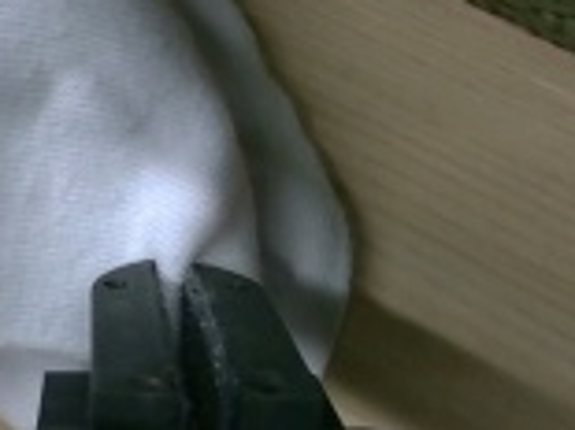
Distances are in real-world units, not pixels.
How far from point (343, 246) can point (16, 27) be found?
0.187 ft

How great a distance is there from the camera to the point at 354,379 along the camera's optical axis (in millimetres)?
123

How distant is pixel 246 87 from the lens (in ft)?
0.36

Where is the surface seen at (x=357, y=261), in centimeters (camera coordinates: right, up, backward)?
(1.0, -0.7, -12.5)

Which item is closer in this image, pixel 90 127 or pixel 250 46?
pixel 90 127

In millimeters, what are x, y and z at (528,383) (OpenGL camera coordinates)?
(33, -24, -123)

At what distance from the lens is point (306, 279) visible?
108 millimetres

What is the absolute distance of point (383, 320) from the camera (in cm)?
12.5

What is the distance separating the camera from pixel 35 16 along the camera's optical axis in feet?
0.28

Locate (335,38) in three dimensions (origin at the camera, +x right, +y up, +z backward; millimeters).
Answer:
(7, 27, -133)

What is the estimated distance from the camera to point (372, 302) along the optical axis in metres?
0.12

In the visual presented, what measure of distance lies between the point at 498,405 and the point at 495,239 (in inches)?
0.95

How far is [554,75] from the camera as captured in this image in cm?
13.2

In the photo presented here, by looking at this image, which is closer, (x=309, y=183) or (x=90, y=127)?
(x=90, y=127)

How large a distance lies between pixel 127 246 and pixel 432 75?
6.1cm

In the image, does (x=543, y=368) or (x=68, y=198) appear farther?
(x=543, y=368)

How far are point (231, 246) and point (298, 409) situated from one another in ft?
0.10

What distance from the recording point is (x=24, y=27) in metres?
0.08

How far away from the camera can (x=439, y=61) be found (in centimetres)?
13.3

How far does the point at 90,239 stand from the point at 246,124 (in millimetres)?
28

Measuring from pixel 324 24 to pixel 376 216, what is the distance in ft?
0.10
